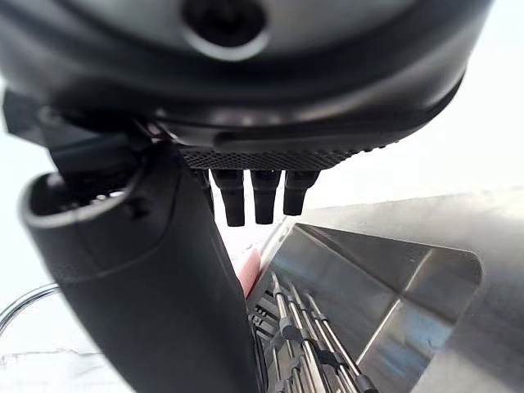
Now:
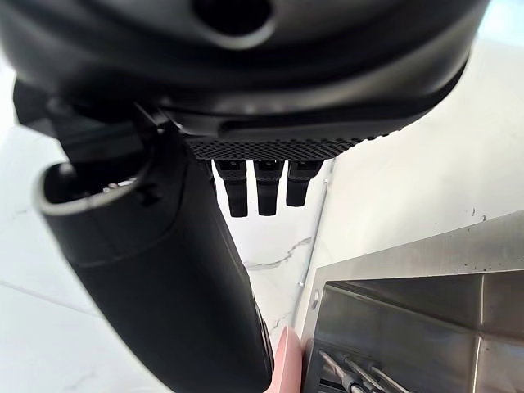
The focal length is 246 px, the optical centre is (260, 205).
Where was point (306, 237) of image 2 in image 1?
hidden
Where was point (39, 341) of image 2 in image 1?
hidden
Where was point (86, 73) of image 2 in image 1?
on the gripper
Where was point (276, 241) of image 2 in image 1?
hidden
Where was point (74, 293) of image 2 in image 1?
hidden
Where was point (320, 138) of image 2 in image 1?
on the gripper
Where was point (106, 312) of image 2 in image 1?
on the gripper
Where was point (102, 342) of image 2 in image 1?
hidden
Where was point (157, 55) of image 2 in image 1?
on the gripper
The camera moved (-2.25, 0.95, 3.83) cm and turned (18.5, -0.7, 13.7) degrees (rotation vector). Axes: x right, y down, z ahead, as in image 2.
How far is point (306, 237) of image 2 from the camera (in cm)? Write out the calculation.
In image 1: hidden, so can't triangulate
Depth ~ 54.7 cm
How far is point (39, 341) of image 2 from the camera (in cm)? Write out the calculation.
In image 1: hidden, so can't triangulate
Depth ~ 44.1 cm
